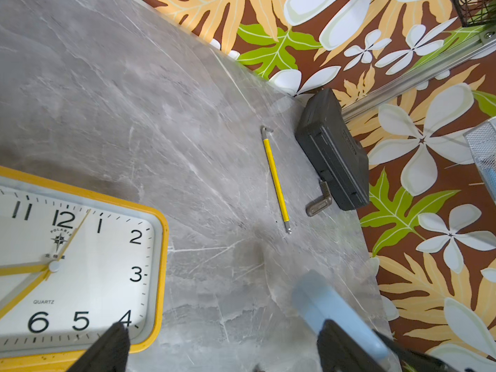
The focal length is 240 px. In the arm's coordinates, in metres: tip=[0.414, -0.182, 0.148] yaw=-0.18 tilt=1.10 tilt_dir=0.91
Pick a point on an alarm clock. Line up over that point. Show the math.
Alarm clock: pixel (33, 256)
Going straight down, the gripper lands at: (106, 329)
Offset right in the image ≈ -0.062 m
Offset up in the image ≈ 0.038 m
Image right, in the arm's axes = (cos(yaw), sin(yaw)) = (cos(-0.18), sin(-0.18)) = (0.984, -0.179)
Image up, in the arm's axes = (-sin(yaw), cos(yaw)) = (0.179, 0.984)
Move = offset right × image right + offset up × image up = -0.062 × (0.984, -0.179) + 0.038 × (0.179, 0.984) = (-0.054, 0.048) m
New position = tip + move = (0.414, -0.182) + (-0.054, 0.048) = (0.360, -0.134) m
Distance to move = √((-0.054)² + 0.048²) = 0.072 m
Lined up before the move (within 0.02 m)? 0.072 ≥ 0.02, so no
